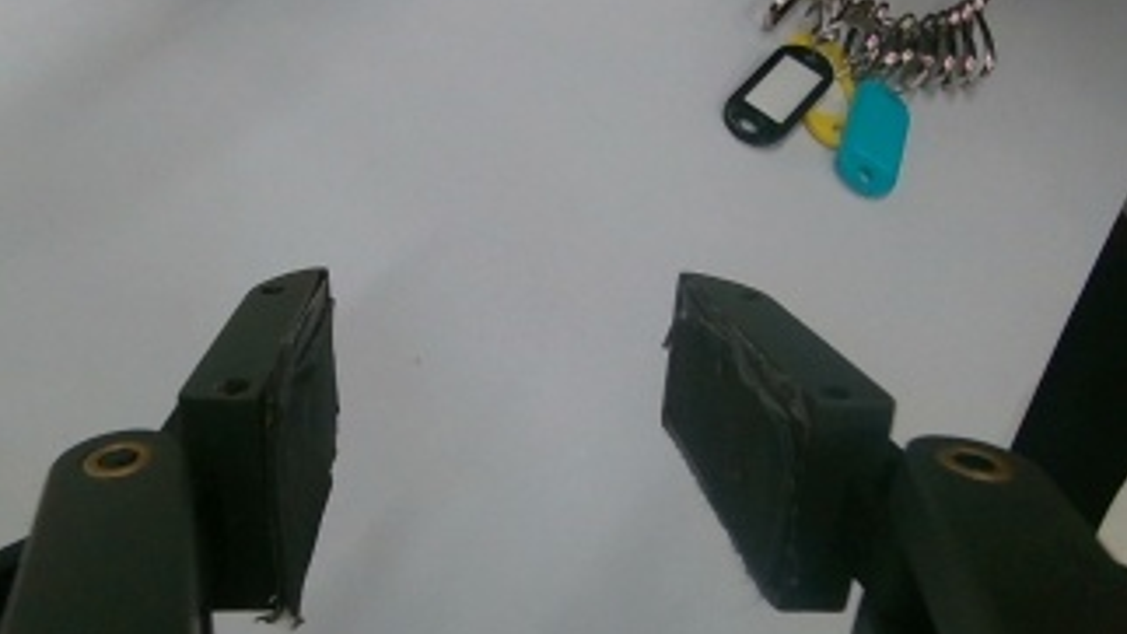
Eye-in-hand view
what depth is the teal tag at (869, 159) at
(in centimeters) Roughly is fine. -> Estimated at 24 cm.
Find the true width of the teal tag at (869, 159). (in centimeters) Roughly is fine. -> Close to 2 cm.
